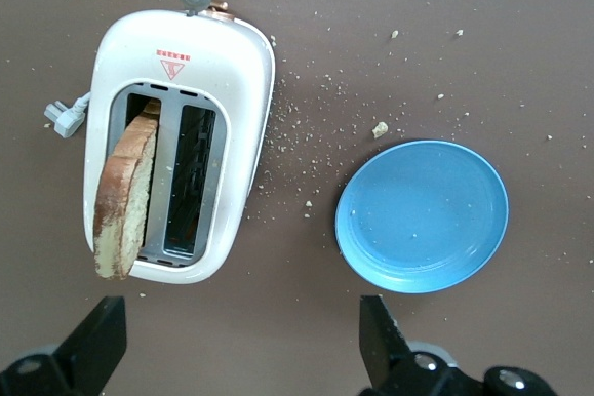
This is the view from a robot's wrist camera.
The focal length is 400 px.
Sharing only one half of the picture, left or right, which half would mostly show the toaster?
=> Left.
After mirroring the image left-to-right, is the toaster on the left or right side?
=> Right.
